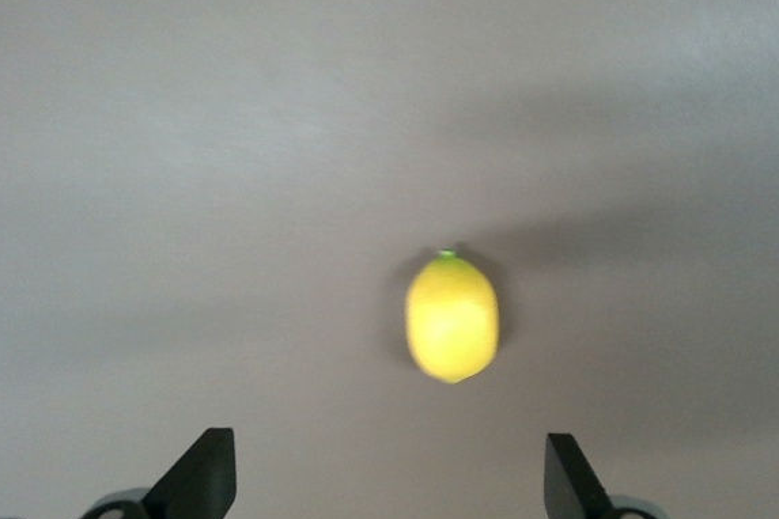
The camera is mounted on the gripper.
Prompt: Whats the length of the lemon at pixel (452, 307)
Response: 0.093 m

